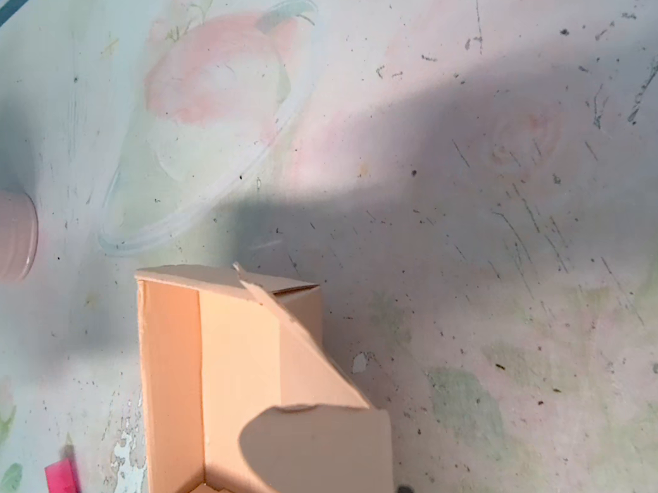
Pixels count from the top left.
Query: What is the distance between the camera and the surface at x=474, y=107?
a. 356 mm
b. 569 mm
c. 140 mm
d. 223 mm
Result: d. 223 mm
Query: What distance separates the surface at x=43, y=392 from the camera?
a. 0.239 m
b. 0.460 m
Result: b. 0.460 m
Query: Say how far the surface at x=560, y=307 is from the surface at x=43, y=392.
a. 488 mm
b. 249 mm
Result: a. 488 mm
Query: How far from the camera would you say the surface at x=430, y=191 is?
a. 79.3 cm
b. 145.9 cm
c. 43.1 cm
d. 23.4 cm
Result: d. 23.4 cm
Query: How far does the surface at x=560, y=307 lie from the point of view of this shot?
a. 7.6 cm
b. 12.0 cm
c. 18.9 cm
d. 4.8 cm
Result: c. 18.9 cm
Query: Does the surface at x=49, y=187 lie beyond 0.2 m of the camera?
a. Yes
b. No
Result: a. Yes
